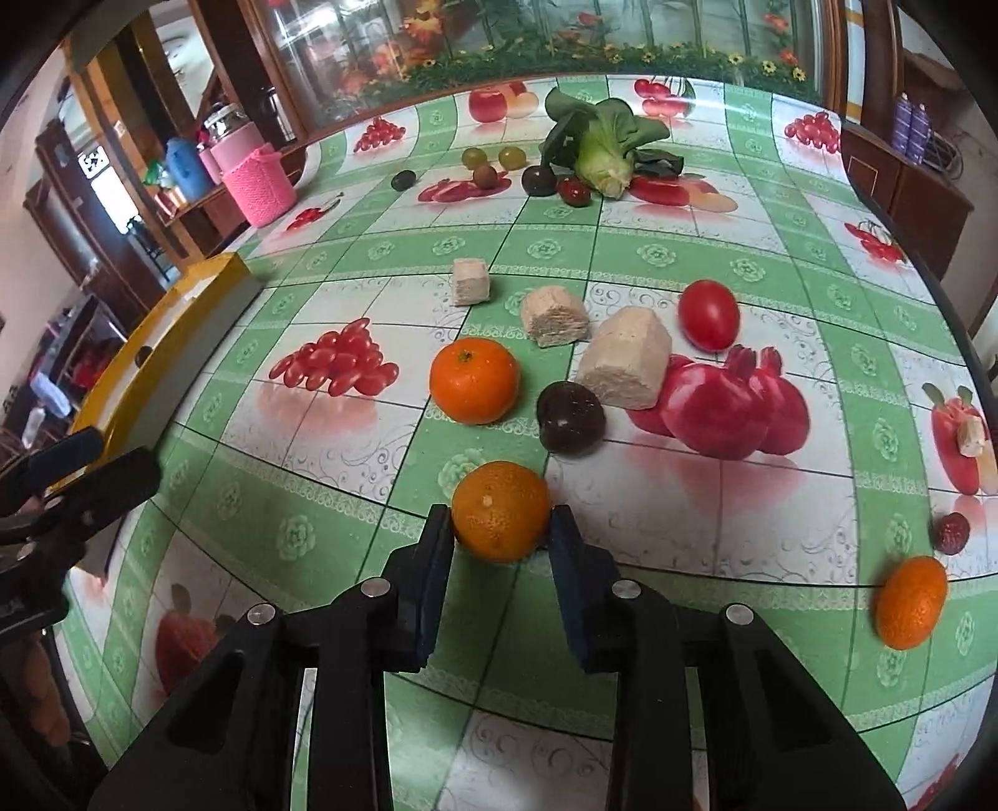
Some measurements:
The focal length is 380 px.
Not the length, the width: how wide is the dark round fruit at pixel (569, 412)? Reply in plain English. Just about 24 mm.
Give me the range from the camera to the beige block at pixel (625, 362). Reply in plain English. It's 126 mm away.
